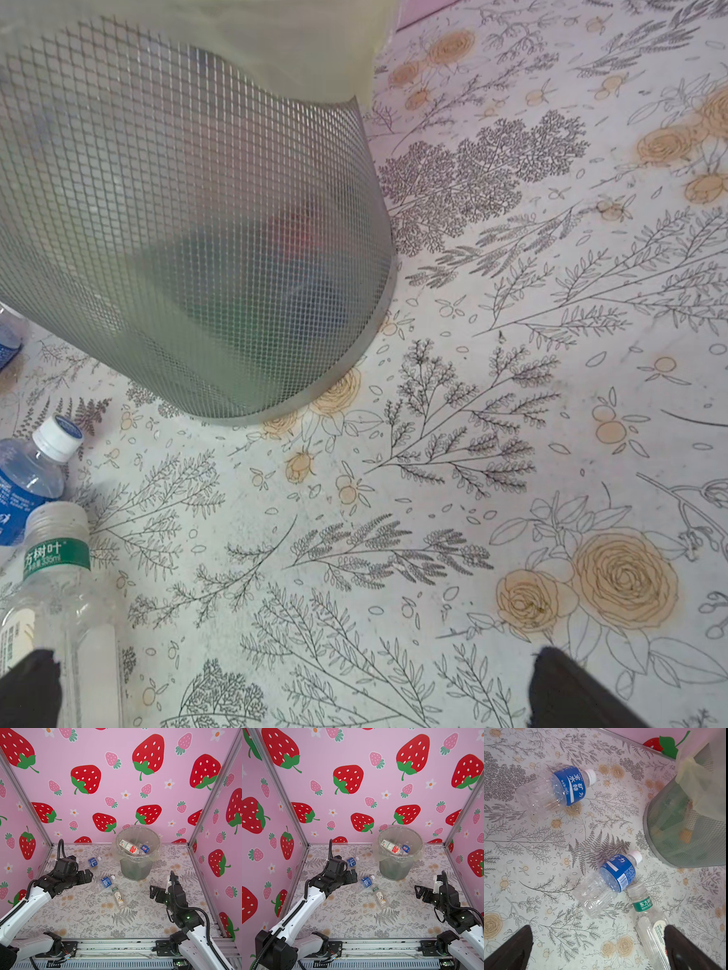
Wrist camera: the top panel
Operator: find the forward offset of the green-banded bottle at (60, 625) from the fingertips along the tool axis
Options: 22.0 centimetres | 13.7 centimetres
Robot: 13.7 centimetres
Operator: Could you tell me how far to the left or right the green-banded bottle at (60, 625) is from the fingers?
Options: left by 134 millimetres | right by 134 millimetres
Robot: left by 134 millimetres
